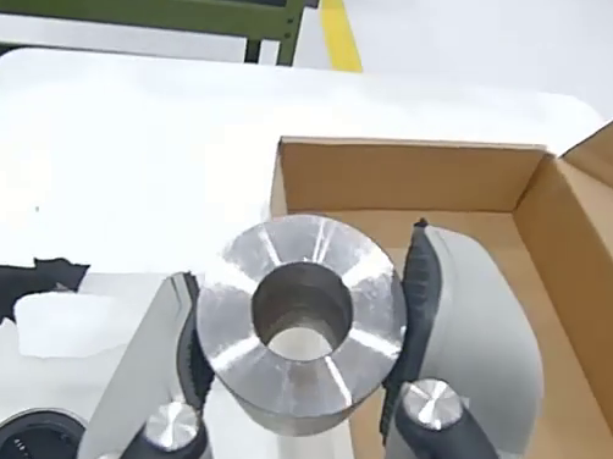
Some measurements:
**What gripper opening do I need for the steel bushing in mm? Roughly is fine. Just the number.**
40

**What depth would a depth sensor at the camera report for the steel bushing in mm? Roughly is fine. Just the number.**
107

